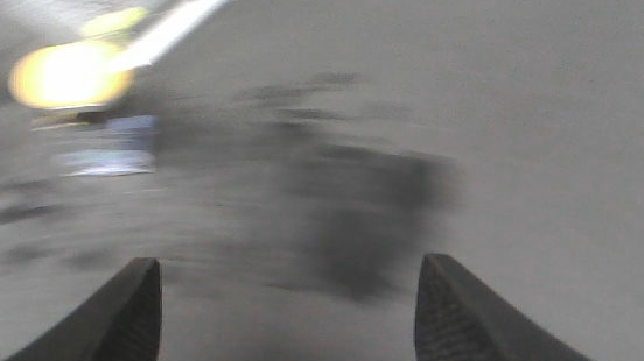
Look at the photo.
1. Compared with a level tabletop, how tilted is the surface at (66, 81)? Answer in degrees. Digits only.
10
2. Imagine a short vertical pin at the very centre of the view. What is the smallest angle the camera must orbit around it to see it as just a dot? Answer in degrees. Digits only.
30
